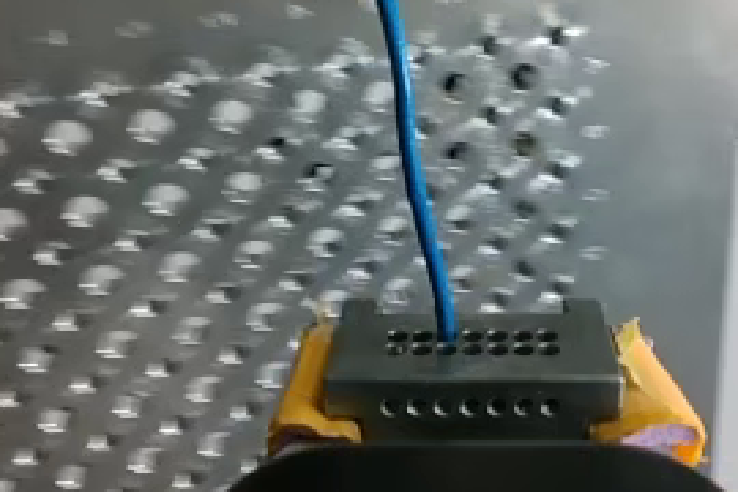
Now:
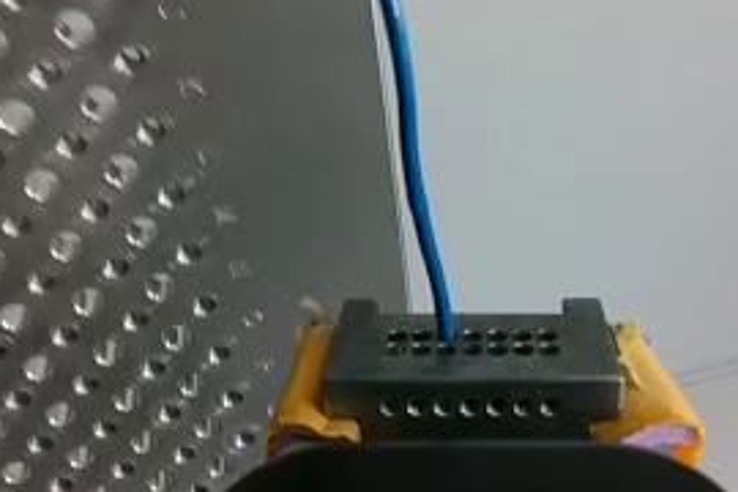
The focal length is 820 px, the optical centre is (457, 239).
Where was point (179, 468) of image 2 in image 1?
out of view
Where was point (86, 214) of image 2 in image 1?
out of view
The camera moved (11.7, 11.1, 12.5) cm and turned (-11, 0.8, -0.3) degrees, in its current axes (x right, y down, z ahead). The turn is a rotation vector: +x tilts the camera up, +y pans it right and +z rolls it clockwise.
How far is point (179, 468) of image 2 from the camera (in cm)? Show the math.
Same point in image 1: out of view, so can't triangulate
Depth by eye: about 28.5 cm
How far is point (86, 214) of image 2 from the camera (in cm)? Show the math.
Same point in image 1: out of view, so can't triangulate
Depth by eye: about 22.6 cm
